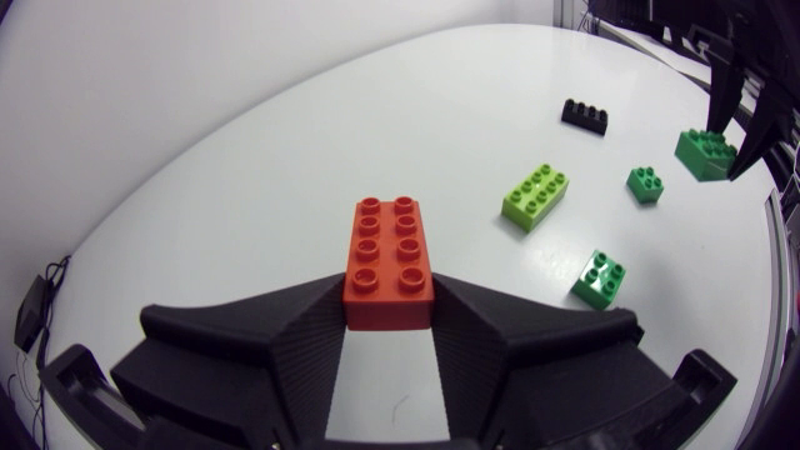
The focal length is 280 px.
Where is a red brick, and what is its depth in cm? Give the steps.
Position in the image: (390, 261)
Endpoints: (348, 263), (429, 263)
Size in pixels = 429 - 348 = 81 px
True size ≈ 3.1 cm
Depth = focal length * true size / size in pixels = 280 * 3.1 / 81 = 10.7 cm
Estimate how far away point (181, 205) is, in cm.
32.8
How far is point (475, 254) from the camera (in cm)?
20.6
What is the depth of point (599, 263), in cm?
15.4
